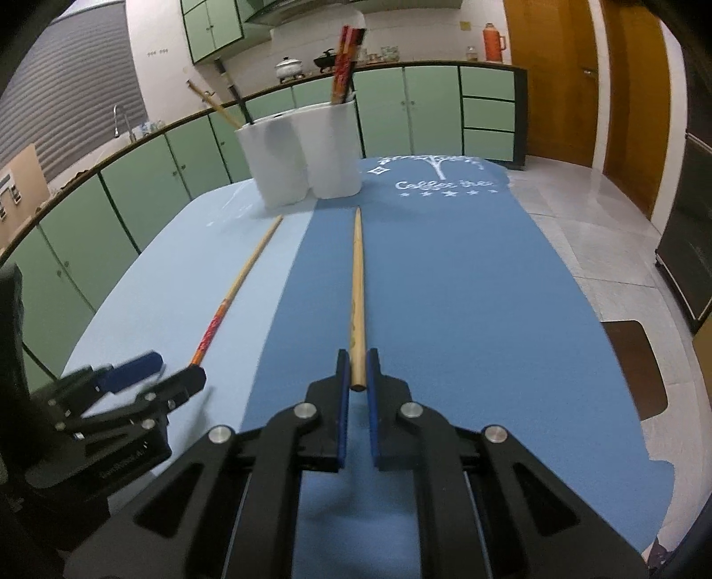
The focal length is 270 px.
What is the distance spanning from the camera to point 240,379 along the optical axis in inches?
6.44

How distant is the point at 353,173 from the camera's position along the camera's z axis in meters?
0.320

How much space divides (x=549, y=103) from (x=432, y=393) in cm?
265.3

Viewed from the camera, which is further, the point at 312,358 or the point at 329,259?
the point at 329,259

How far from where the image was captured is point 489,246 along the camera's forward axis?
0.730 feet

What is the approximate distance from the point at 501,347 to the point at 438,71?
73.98 inches

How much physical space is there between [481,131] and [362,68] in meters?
0.909

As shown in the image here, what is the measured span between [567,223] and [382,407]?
151.2 cm

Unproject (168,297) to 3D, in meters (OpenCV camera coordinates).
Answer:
(-0.206, 0.006, 0.247)

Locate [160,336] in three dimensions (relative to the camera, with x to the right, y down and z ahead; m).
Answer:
(-0.184, 0.041, 0.205)

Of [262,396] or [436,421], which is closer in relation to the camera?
[436,421]

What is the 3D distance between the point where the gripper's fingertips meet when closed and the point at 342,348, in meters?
0.044

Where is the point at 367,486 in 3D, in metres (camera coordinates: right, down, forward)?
(0.005, 0.094, 0.107)

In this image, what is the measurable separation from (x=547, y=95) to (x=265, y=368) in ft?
8.823

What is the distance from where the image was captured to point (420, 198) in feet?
0.997

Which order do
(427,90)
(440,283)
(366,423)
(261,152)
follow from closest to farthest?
(366,423) → (440,283) → (261,152) → (427,90)

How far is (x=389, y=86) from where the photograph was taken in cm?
143.8

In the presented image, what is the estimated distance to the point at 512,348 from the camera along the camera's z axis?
0.149 meters

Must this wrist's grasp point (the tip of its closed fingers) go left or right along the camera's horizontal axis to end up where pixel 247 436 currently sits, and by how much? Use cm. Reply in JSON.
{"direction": "left", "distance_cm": 3.3}

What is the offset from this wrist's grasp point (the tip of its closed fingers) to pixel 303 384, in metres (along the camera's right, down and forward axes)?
(-0.033, 0.019, 0.027)

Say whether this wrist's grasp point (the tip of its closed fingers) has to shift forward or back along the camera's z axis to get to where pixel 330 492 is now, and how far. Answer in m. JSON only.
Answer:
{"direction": "back", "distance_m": 0.023}

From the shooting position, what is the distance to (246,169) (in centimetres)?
194.5

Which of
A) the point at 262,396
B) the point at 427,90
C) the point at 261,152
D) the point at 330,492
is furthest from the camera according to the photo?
the point at 427,90

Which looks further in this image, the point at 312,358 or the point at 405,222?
the point at 405,222

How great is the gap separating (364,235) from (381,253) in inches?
1.42

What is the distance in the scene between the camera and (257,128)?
0.885ft

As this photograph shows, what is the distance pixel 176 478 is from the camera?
4.4 cm
